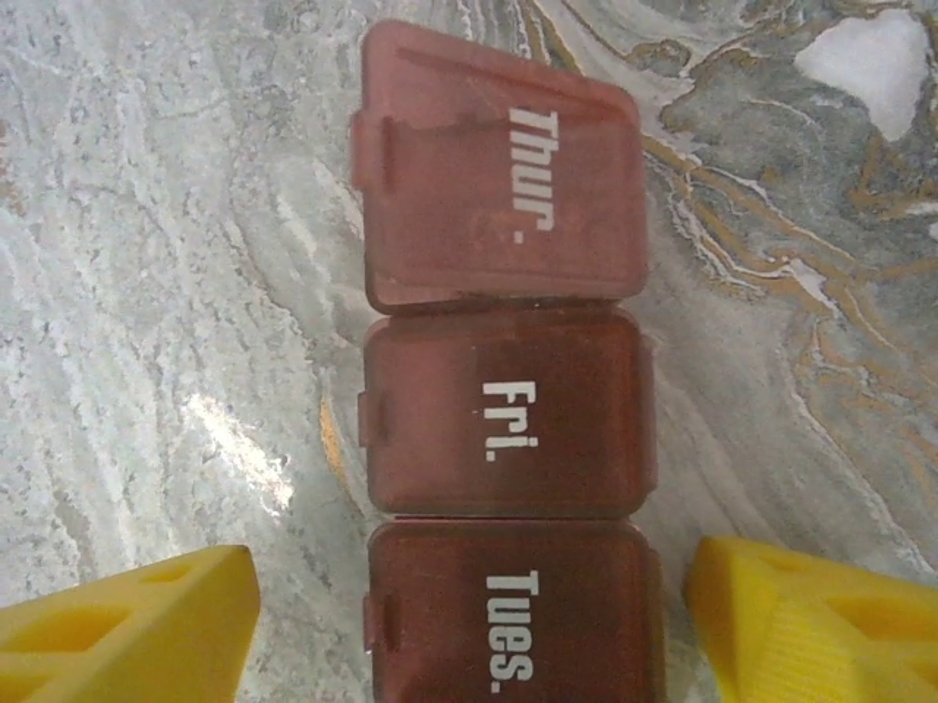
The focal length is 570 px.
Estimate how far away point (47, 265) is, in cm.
11.7
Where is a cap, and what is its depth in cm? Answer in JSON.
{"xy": [496, 160], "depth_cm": 7.1}
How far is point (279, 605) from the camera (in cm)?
10.6
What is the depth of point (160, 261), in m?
0.11
